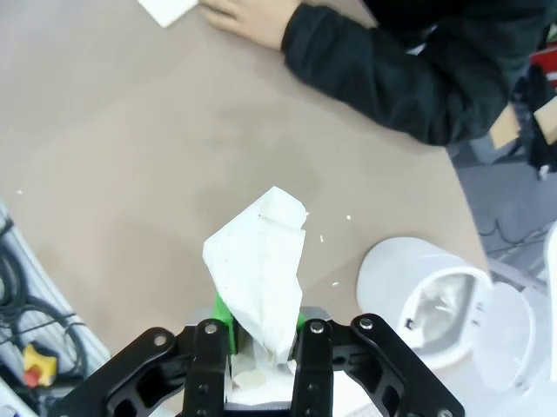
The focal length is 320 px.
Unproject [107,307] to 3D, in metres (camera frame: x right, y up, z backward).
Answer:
(-0.250, -0.134, -0.402)

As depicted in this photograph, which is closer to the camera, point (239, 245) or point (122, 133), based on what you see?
point (239, 245)

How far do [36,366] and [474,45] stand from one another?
949 millimetres

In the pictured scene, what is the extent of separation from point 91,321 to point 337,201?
0.401m

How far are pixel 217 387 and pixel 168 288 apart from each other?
360 mm

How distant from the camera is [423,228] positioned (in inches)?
16.89

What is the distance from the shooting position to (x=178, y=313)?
16.33 inches

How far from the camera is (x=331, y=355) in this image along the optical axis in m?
0.088

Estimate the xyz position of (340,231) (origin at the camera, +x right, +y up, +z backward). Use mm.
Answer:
(82, -21, -415)

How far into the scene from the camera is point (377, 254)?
404 mm

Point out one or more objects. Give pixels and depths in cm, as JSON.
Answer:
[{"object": "crumpled paper wad", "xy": [257, 261], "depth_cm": 10.9}]

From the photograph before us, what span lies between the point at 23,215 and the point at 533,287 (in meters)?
1.231

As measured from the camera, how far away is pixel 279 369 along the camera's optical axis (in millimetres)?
107

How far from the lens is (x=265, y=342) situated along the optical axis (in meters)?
0.105

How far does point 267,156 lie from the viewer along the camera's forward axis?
1.260 ft

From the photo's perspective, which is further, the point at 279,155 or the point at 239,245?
the point at 279,155

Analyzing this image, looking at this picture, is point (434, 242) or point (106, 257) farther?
point (434, 242)

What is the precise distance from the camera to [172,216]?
1.269 ft
